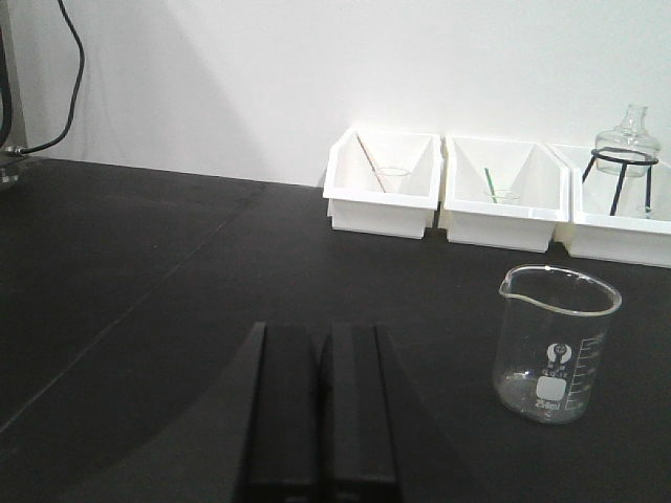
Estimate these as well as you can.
Q: What is the depth value of the surface at (x=165, y=421) (cm)? Return JSON.
A: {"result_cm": 36.0}
Q: Between the surface at (x=423, y=461) and the surface at (x=276, y=151), which is nearer the lens? Return JSON.
A: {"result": "surface at (x=423, y=461)"}
Q: Is the surface at (x=393, y=89) or is the surface at (x=566, y=238) the farther one from the camera? Return JSON.
A: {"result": "surface at (x=393, y=89)"}
Q: Which is closer: the surface at (x=193, y=156), the surface at (x=626, y=84)? Return JSON.
A: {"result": "surface at (x=626, y=84)"}
